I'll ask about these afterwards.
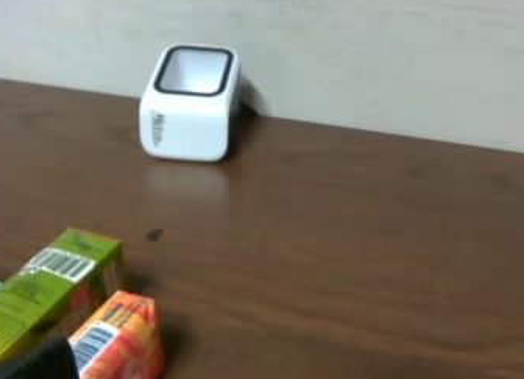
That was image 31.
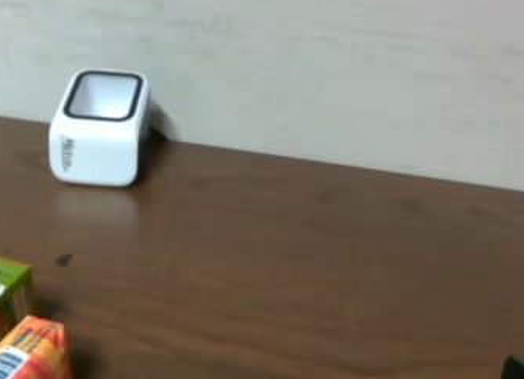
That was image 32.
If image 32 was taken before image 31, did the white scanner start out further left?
yes
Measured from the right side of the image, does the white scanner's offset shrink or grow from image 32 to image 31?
shrink
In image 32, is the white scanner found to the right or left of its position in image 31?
left
